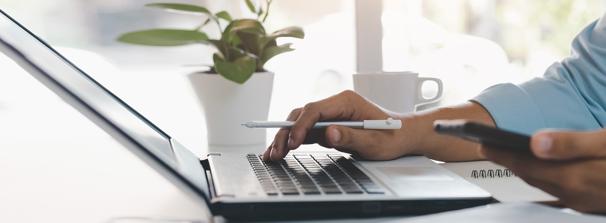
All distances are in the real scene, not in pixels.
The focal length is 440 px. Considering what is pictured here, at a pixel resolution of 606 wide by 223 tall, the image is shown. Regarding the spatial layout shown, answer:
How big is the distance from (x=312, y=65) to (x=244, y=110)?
0.64 metres

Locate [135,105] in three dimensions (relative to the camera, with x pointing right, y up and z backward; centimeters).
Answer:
(-46, 2, -121)

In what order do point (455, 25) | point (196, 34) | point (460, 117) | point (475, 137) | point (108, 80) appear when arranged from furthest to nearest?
point (455, 25), point (108, 80), point (196, 34), point (460, 117), point (475, 137)

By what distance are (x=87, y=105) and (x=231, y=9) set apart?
1.01 meters

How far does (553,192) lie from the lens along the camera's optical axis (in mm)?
339

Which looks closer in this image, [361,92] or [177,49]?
[361,92]

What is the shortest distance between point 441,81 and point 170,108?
0.80 meters

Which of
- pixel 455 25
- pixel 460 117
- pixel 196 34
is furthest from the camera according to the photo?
pixel 455 25

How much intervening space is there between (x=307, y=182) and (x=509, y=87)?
1.41ft

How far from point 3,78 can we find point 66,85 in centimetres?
103

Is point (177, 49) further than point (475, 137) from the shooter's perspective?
Yes

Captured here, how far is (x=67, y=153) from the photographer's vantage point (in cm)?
69

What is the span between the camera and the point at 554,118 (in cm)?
67

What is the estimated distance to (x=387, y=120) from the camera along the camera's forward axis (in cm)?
56

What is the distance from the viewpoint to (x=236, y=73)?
721 mm

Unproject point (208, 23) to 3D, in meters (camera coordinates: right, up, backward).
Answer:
(-0.28, 0.26, -1.32)

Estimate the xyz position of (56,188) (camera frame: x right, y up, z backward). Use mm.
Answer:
(-252, -79, -454)

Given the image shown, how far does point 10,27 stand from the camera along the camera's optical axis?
1.69 ft

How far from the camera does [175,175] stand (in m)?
0.39

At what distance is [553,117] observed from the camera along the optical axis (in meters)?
0.67

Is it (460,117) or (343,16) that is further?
(343,16)

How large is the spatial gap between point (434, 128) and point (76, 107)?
31cm

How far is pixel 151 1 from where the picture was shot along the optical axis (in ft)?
4.34
